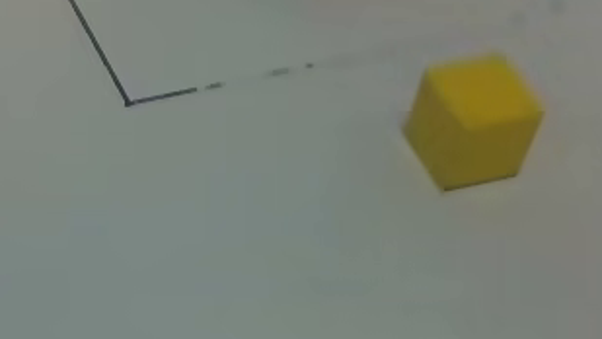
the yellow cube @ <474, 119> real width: 60 mm
